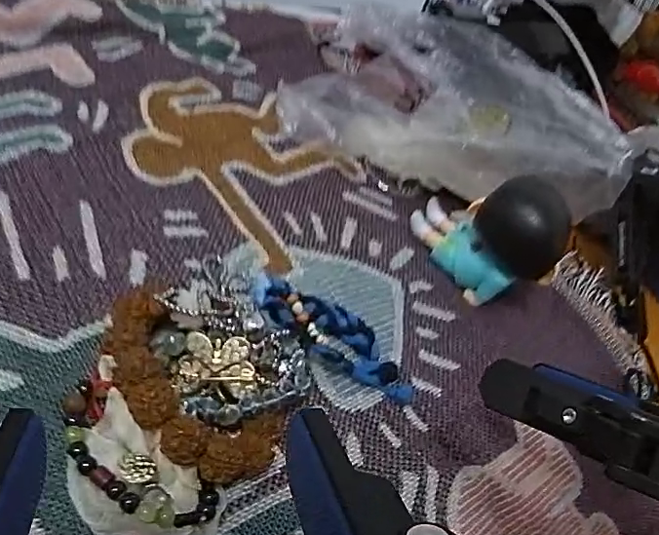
how far away is the spot at pixel (407, 181) from the camera in this shot
[cm]
Around 46.0 centimeters.
Which is nearest the camera out of the spot at pixel (167, 396) and the spot at pixel (190, 129)?
The spot at pixel (167, 396).
How distant is the spot at pixel (117, 474) from the spot at pixel (190, 129), in cm?
Around 25.3 centimeters.
